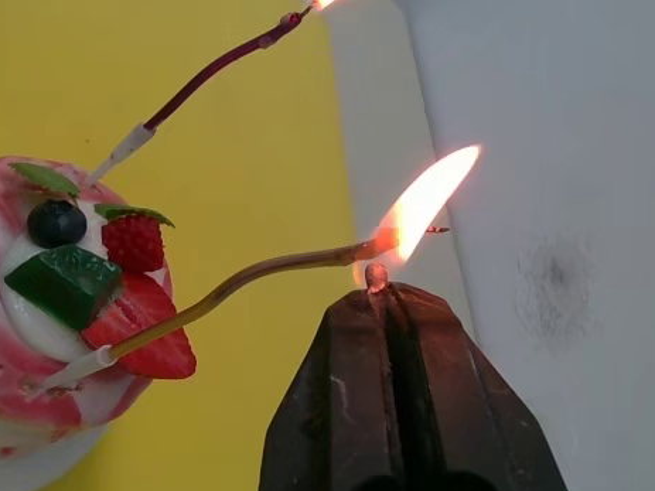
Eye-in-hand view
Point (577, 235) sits 24 inches from the camera.
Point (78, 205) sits 6 inches from the camera.
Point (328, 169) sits 18 inches from the camera.
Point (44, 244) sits 6 inches from the camera.
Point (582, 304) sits 24 inches from the camera.
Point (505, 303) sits 26 inches from the camera.
